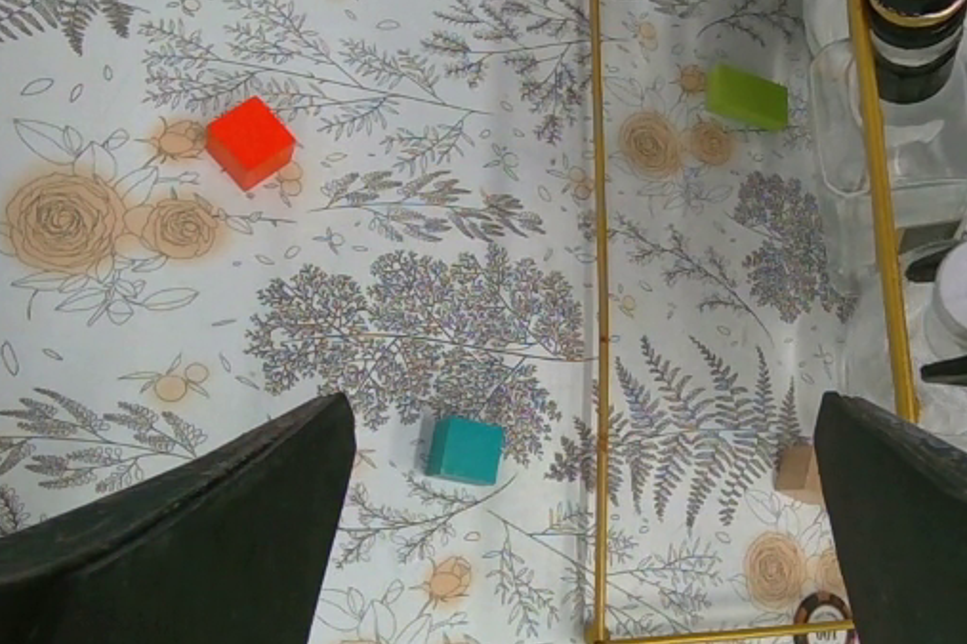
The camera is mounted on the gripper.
is the red cube at [246, 138] too wide for a gripper opening of 7.5 centimetres? Reply YES or NO.
Answer: NO
For a robot that picked up the teal cube at [466, 442], which way would it carry it to reach the green cube at [746, 100], left or right in the frame?
Answer: right
in the photo, does the teal cube at [466, 442] have to go down or up to get to the green cube at [746, 100]?
Answer: up
State whether the red cube at [246, 138] lies to the right or left of the green cube at [746, 100] as seen in the image.
Answer: left
Picture-wise, does getting the red cube at [246, 138] to the teal cube at [466, 442] require moving it down or up?
Answer: down
